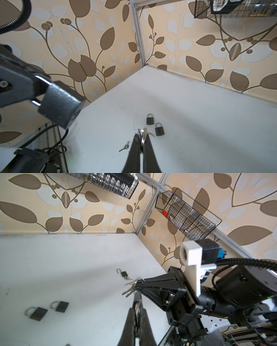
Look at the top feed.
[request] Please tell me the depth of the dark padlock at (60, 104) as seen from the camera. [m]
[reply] 0.081 m.
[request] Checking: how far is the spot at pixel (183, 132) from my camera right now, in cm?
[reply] 38.0 cm.
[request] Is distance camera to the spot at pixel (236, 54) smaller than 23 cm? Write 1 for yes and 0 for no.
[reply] 0
